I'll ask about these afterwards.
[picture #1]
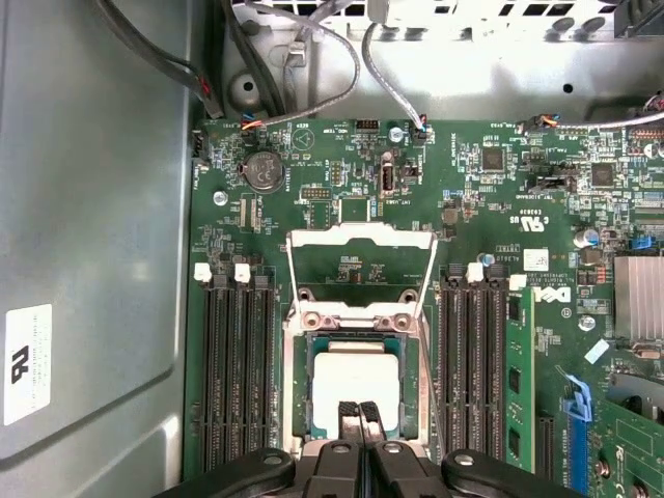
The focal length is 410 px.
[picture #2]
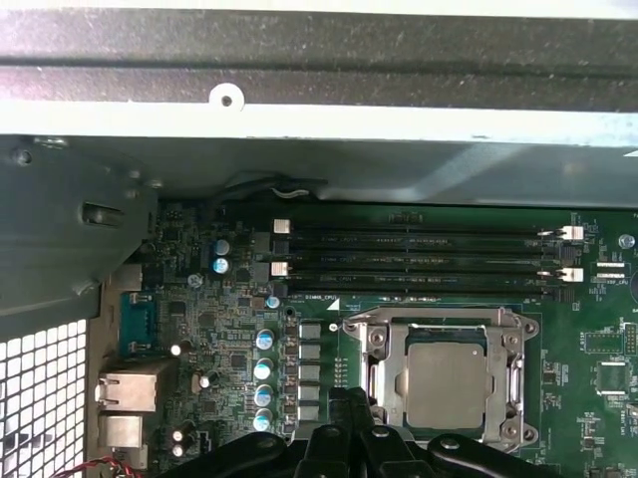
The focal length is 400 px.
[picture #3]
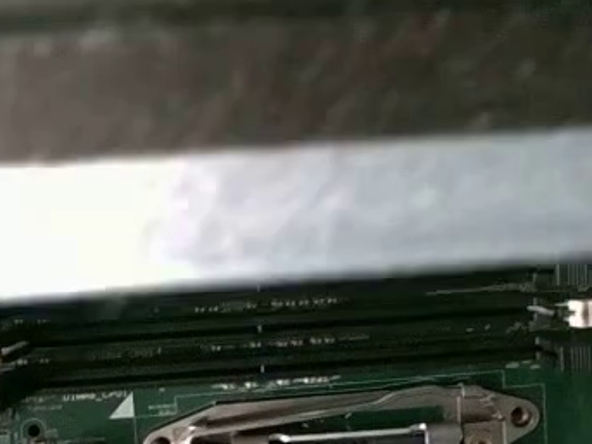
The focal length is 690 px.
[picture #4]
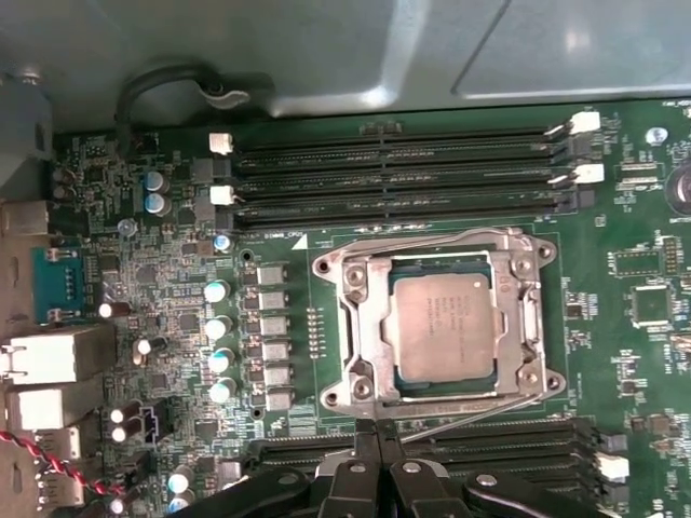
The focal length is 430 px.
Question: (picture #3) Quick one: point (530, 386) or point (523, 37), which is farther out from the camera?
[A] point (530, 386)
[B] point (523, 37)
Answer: A

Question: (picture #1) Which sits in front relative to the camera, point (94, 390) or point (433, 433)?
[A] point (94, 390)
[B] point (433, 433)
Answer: A

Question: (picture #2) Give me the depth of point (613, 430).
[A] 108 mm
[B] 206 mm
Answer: B

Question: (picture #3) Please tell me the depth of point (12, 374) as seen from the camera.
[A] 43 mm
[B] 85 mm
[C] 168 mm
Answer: C

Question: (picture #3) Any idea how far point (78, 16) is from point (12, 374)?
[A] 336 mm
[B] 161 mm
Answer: B

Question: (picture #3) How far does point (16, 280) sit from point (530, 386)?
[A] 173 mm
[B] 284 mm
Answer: A

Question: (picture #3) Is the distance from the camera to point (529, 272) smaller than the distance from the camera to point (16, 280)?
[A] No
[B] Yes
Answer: A

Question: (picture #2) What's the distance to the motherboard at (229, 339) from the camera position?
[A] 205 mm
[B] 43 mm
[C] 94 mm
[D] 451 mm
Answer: A

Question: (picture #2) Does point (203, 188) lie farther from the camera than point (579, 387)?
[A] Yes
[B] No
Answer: B

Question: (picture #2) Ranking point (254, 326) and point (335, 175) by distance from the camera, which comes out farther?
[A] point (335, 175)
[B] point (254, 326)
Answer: B

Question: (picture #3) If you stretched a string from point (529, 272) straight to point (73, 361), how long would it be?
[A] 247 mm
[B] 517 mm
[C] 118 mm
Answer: C

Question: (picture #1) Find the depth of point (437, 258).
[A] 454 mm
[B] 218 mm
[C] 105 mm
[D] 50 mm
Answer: B

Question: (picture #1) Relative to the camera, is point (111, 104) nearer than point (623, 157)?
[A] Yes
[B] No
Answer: A

